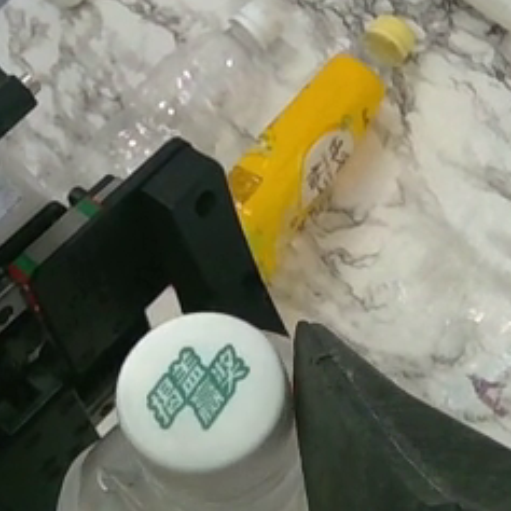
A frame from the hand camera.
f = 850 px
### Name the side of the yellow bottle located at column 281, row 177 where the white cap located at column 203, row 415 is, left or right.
left

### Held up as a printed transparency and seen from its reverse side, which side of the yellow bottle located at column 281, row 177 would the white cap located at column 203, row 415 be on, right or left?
right

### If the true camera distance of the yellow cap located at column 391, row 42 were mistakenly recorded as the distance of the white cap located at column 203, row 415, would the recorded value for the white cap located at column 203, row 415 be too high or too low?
too high

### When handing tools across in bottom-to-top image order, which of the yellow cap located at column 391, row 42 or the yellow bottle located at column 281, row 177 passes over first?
the yellow bottle

